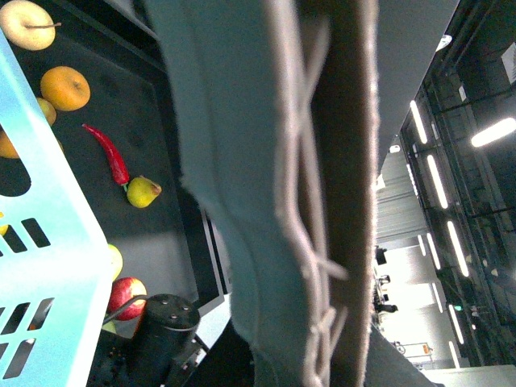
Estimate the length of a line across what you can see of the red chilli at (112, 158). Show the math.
Physical span ≈ 13.8 cm
Opposite edges: (94, 128), (127, 184)
Span in the image = √((127 − 94)² + (184 − 128)²) = 65 px
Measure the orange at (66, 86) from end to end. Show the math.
Physical span ≈ 8.0 cm
Opposite edges: (51, 104), (79, 73)
Span in the image = √((79 − 51)² + (104 − 73)²) = 42 px
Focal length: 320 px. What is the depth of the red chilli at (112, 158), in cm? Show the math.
Distance from the camera = focal length × physical span ÷ span in the image = 320 × 13.8 ÷ 65 = 67.9 cm
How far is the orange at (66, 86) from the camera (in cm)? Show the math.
Distance from the camera = focal length × physical span ÷ span in the image = 320 × 8.0 ÷ 42 = 61.0 cm
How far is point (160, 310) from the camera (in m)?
0.071
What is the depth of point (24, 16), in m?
0.544
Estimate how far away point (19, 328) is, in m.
0.233
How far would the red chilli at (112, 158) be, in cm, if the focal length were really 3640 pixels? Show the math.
Distance from the camera = focal length × physical span ÷ span in the image = 3640 × 13.8 ÷ 65 = 772.8 cm
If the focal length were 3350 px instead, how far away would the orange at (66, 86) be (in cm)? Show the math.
Distance from the camera = focal length × physical span ÷ span in the image = 3350 × 8.0 ÷ 42 = 638.1 cm
